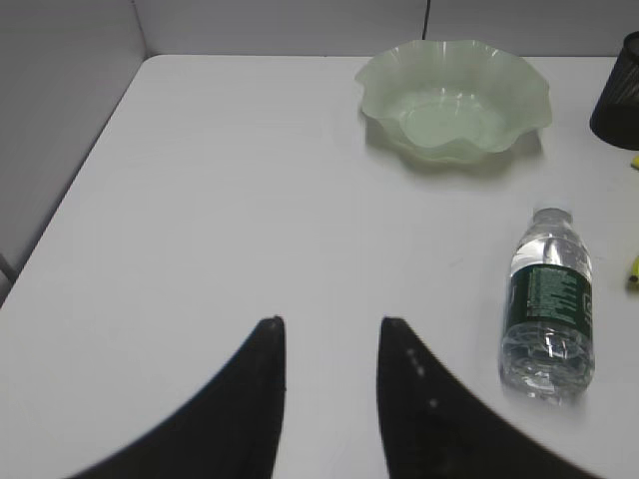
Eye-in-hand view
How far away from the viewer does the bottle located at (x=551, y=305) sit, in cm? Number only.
34.9
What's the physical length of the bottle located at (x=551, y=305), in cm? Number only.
16.4
